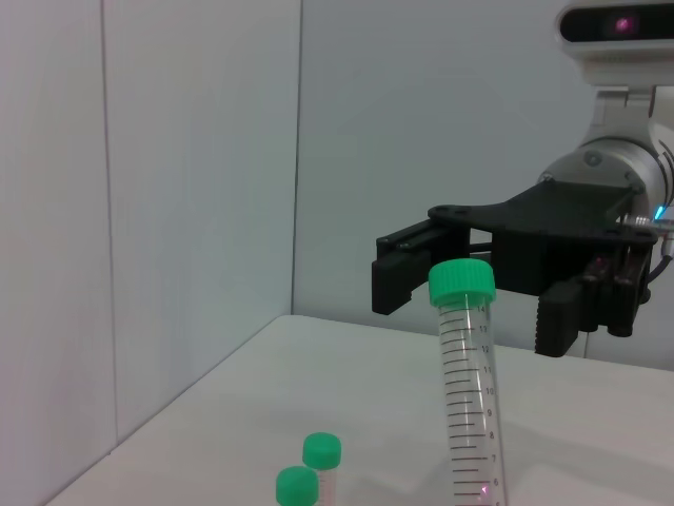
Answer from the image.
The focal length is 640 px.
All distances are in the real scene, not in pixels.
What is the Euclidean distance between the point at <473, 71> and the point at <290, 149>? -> roughly 242mm
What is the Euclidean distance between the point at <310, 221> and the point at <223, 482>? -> roughly 447mm
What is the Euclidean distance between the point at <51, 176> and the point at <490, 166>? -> roughly 523mm
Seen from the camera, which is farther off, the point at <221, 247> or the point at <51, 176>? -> The point at <221, 247> is deeper.
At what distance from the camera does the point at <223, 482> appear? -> About 478mm.
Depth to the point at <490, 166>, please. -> That's 779mm.
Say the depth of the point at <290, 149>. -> I'd estimate 822mm.
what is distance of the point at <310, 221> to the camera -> About 867mm from the camera.
